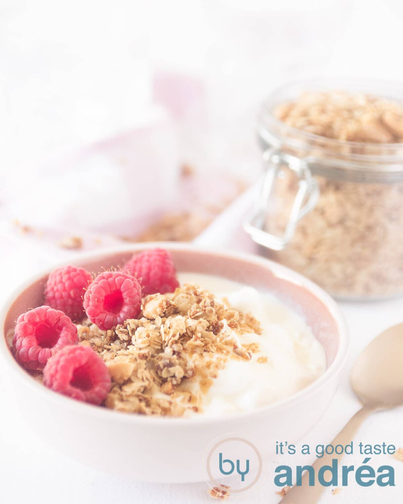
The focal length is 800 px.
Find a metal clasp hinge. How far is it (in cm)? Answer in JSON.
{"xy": [265, 194], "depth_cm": 36.4}
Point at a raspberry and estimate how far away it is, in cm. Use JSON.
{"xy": [42, 336], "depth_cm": 26.3}
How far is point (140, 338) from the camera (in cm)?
26.0
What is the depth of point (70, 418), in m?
0.231
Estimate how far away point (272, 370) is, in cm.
25.9
